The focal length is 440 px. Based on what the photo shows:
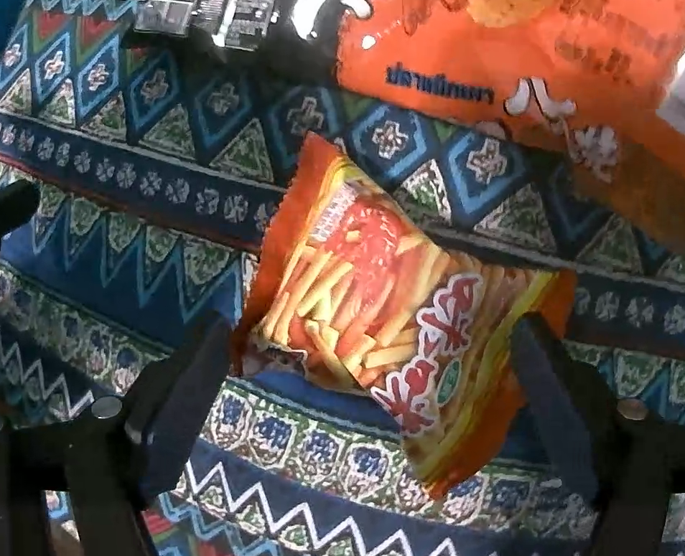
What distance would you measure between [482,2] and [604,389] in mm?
92

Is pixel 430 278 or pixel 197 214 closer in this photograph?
pixel 430 278

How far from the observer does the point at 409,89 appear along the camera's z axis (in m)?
0.112

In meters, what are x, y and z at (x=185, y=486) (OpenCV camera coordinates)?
(-0.065, 0.088, 0.161)

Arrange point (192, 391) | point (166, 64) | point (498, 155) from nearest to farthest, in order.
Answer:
point (192, 391)
point (498, 155)
point (166, 64)

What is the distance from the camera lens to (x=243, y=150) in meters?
0.164

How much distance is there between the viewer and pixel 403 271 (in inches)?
4.43

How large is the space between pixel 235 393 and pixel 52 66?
0.601 feet

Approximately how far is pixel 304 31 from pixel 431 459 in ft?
0.412

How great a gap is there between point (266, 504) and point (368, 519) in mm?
39

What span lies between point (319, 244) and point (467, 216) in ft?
0.191

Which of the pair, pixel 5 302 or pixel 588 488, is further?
pixel 5 302

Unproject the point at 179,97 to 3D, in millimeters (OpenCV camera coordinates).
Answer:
(-70, -74, 167)

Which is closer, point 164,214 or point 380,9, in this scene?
point 380,9

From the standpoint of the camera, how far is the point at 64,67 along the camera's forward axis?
0.172 metres

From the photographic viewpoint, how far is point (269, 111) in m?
0.161

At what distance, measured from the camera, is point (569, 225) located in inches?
5.53

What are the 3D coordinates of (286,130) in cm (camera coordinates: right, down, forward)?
(-2.2, -5.5, 16.1)

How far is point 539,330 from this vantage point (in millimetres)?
96

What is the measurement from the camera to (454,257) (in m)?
0.114

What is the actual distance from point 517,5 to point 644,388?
13.7cm

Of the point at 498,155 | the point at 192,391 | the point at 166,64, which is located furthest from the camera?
the point at 166,64

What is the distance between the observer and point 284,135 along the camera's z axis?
6.33 inches
